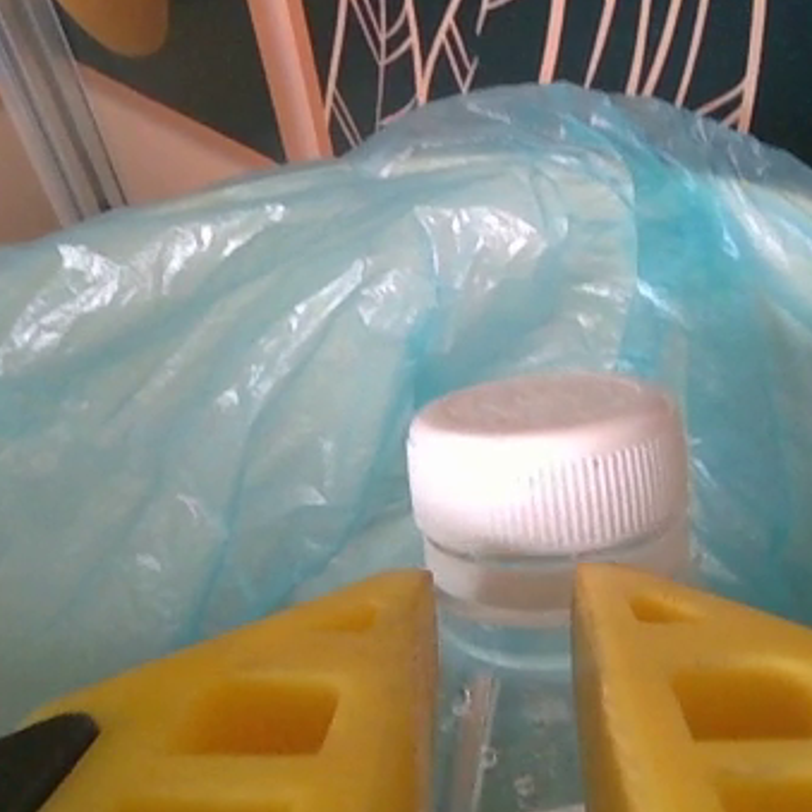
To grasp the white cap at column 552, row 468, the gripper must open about 3.1 cm.
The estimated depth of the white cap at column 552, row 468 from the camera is 9.8 cm.
